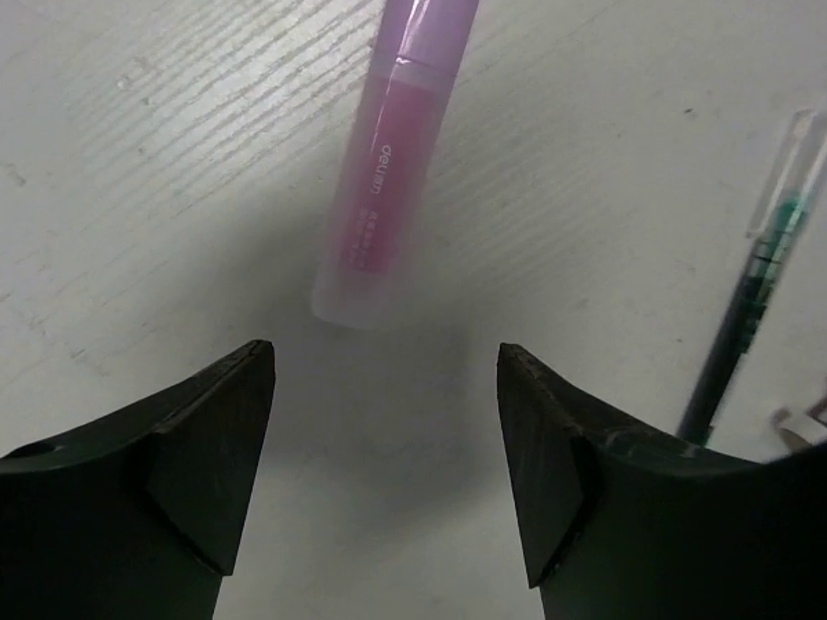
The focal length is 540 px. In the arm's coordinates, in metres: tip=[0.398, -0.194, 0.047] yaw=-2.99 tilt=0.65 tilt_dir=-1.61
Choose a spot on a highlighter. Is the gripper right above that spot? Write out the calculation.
Highlighter: pixel (385, 165)
Spot straight below the gripper: (374, 323)
Error right in the image ≈ 0.003 m
Error up in the image ≈ 0.050 m
Image right, in the arm's axes = (cos(yaw), sin(yaw)) = (cos(-2.99), sin(-2.99)) = (-0.989, -0.151)
Image up, in the arm's axes = (-sin(yaw), cos(yaw)) = (0.151, -0.989)
Move = error right × image right + error up × image up = 0.003 × (-0.989, -0.151) + 0.050 × (0.151, -0.989) = (0.005, -0.050) m
New position = tip + move = (0.398, -0.194) + (0.005, -0.050) = (0.403, -0.244) m
Length of the move = √(0.005² + (-0.050)²) = 0.050 m
Lined up (within 0.02 m)? 0.050 ≥ 0.02, so no
